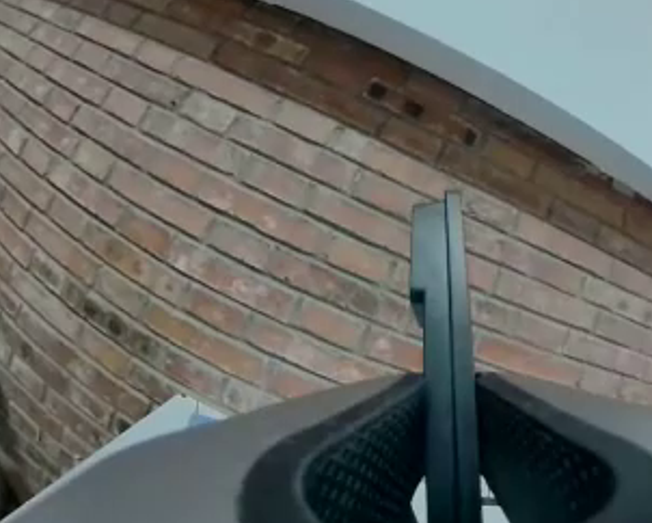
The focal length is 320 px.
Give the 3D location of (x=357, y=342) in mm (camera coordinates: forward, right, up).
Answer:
(549, 48, -135)

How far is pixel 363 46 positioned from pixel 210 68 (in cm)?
30.0

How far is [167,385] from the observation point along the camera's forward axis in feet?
1.913

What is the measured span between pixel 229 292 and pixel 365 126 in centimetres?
36.8

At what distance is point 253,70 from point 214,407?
0.599 metres

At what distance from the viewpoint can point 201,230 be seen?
1.903 feet

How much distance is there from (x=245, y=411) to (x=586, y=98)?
0.781 m

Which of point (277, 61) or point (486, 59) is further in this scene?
point (277, 61)

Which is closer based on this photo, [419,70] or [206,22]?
[419,70]

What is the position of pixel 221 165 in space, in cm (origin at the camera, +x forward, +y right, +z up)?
(57.8, -18.9, 16.2)

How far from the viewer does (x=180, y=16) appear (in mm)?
595

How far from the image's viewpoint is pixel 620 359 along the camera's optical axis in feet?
1.597

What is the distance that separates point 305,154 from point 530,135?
433mm

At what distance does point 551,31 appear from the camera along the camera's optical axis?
0.371 m

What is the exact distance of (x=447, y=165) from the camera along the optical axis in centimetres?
53.2

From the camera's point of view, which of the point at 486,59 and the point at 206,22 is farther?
the point at 206,22

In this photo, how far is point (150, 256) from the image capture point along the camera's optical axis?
590mm

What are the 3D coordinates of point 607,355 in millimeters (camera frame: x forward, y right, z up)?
(491, 545, -220)

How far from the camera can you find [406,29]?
412mm

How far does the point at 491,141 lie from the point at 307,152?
1.118 feet

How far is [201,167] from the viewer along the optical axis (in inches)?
22.94
